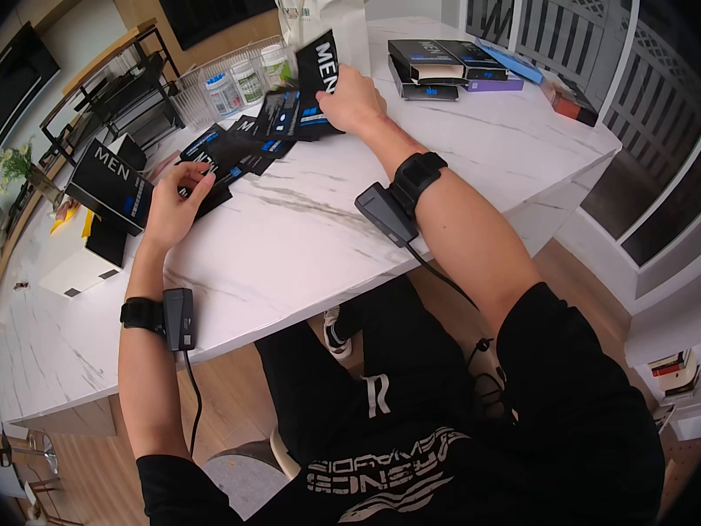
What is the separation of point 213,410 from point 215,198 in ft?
3.37

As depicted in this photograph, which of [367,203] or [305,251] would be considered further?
[305,251]

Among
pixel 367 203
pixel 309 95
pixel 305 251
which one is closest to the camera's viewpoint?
pixel 367 203

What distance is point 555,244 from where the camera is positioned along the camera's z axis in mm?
1043

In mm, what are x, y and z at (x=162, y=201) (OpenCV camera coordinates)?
(-232, -76, 270)

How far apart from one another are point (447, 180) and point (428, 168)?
0.85 inches

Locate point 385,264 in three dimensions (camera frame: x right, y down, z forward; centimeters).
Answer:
(3.8, 0.1, 28.9)

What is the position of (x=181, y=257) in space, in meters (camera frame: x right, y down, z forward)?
(-0.232, -0.007, 0.319)

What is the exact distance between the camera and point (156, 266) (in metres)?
0.26

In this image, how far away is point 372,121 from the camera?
25.8 cm

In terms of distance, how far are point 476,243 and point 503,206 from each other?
12.2 cm

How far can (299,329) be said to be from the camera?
612mm

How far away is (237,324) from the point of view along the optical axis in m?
0.28

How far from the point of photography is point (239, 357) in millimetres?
1045

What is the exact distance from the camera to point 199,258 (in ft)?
1.03

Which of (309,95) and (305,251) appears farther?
(309,95)

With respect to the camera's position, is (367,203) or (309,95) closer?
(367,203)

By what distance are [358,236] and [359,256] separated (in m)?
0.03

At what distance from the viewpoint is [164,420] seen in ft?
0.71

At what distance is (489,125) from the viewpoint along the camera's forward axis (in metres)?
0.37

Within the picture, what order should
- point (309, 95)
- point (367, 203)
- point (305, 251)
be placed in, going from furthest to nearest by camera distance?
point (309, 95), point (305, 251), point (367, 203)

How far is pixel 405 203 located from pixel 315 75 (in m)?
0.24

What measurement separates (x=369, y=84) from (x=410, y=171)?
141mm
